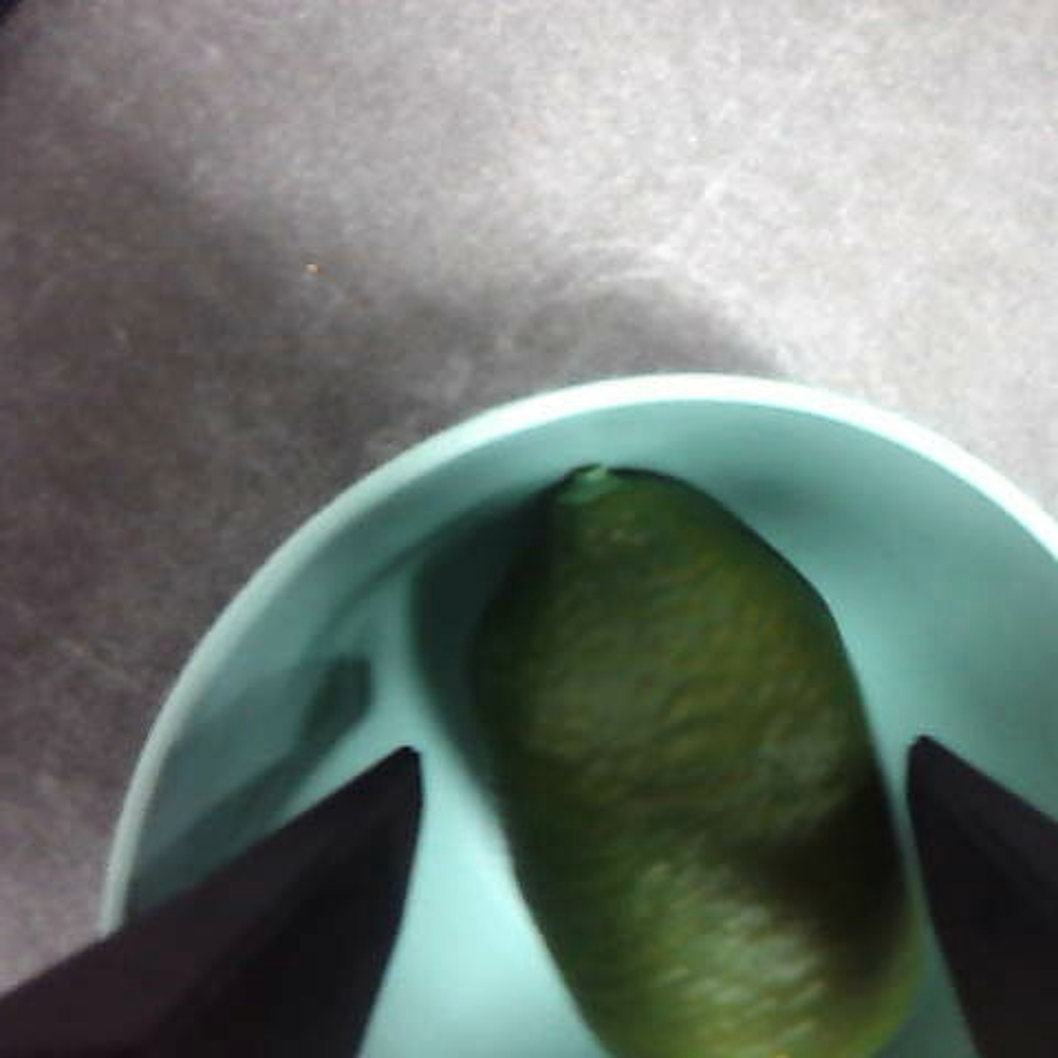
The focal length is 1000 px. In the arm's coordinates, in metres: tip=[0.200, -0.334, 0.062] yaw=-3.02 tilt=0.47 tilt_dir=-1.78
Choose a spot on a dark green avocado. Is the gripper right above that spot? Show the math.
Dark green avocado: pixel (686, 748)
Going straight down, the gripper lands at: (677, 771)
Error right in the picture ≈ -0.002 m
Error up in the picture ≈ 0.004 m
Picture right, in the arm's axes = (cos(yaw), sin(yaw)) = (cos(-3.02), sin(-3.02)) = (-0.993, -0.121)
Picture up, in the arm's axes = (-sin(yaw), cos(yaw)) = (0.121, -0.993)
Move = error right × picture right + error up × picture up = -0.002 × (-0.993, -0.121) + 0.004 × (0.121, -0.993) = (0.002, -0.004) m
Target = tip + move = (0.200, -0.334) + (0.002, -0.004) = (0.202, -0.338) m
Length of the move = √(0.002² + (-0.004)²) = 0.004 m
Lined up (within 0.02 m)? 0.004 < 0.02, so yes
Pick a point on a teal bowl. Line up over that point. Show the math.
Teal bowl: pixel (1017, 596)
Going straight down, the gripper lands at: (677, 771)
Error right in the picture ≈ 0.043 m
Error up in the picture ≈ 0.021 m
Picture right, in the arm's axes = (cos(yaw), sin(yaw)) = (cos(-3.02), sin(-3.02)) = (-0.993, -0.121)
Picture up, in the arm's axes = (-sin(yaw), cos(yaw)) = (0.121, -0.993)
Move = error right × picture right + error up × picture up = 0.043 × (-0.993, -0.121) + 0.021 × (0.121, -0.993) = (-0.040, -0.026) m
Target = tip + move = (0.200, -0.334) + (-0.040, -0.026) = (0.160, -0.360) m
Length of the move = √((-0.040)² + (-0.026)²) = 0.048 m
Already lined up (within 0.02 m)? 0.048 ≥ 0.02, so no
